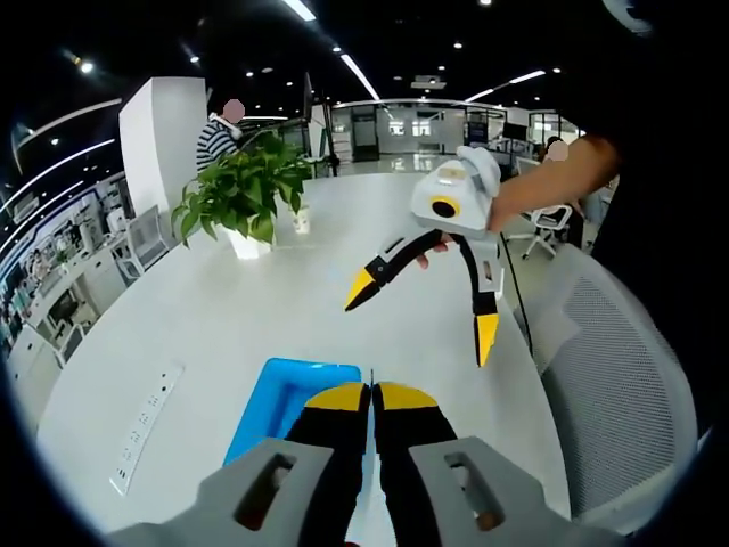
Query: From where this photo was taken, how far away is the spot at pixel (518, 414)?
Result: 22.0 centimeters
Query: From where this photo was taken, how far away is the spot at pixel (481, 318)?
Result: 21.6 centimeters
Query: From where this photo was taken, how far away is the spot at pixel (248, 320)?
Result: 41.4 centimeters
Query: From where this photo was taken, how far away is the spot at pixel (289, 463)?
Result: 4.9 centimeters
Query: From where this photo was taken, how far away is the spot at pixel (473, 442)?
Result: 5.2 centimeters
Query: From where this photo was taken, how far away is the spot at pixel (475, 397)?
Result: 25.7 centimeters
